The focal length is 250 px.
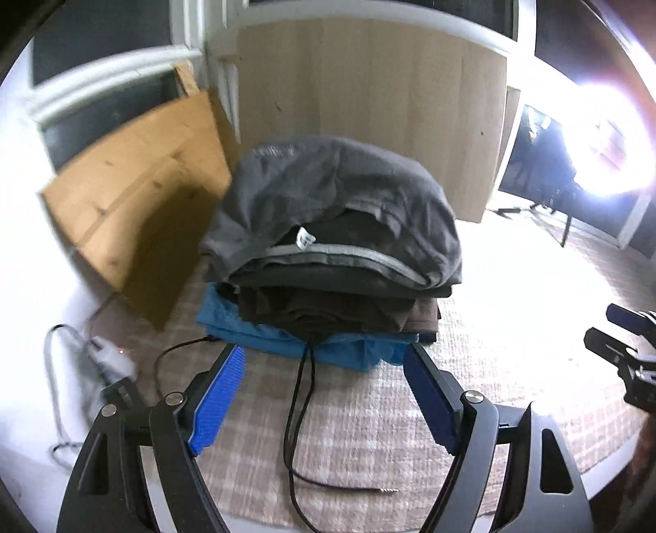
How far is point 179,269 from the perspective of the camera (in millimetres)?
353

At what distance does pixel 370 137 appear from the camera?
385 millimetres

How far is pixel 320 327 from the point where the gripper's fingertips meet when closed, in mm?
120

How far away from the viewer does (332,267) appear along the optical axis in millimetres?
207

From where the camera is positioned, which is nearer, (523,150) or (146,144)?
(146,144)

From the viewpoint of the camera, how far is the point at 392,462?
0.212 meters

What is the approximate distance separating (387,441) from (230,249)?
25.5 cm

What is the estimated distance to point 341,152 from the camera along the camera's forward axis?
25.8 centimetres

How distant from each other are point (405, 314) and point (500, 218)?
1.572 ft

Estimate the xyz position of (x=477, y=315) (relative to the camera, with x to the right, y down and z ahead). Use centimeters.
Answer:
(22.8, 6.1, 33.0)

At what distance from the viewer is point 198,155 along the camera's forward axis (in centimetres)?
35.1

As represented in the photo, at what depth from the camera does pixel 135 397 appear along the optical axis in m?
0.208

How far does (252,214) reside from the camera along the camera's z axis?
0.224m

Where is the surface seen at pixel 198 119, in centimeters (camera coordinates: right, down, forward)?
(-21.4, -26.0, 32.3)

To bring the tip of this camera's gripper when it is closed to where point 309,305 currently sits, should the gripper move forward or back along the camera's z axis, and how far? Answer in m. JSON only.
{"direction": "forward", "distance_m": 0.100}

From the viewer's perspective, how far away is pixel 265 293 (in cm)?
23.6

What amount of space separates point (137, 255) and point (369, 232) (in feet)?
0.941

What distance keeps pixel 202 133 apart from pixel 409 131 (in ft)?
1.171

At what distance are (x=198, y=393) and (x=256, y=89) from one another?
44.9 cm

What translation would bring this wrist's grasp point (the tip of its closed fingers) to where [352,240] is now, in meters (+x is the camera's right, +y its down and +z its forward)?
(0.023, -0.065, 0.085)

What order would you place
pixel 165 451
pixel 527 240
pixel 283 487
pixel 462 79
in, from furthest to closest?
1. pixel 527 240
2. pixel 462 79
3. pixel 283 487
4. pixel 165 451

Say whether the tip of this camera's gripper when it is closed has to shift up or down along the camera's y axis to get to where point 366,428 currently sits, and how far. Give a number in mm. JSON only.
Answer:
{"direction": "down", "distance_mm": 134}

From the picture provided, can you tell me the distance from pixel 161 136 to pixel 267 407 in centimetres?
38.4

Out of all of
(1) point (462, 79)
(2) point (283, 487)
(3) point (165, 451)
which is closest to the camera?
(3) point (165, 451)

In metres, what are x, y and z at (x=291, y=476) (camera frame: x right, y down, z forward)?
(-0.037, 0.211, 0.202)

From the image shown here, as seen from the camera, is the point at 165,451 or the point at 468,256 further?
the point at 468,256

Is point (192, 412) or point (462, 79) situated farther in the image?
point (462, 79)
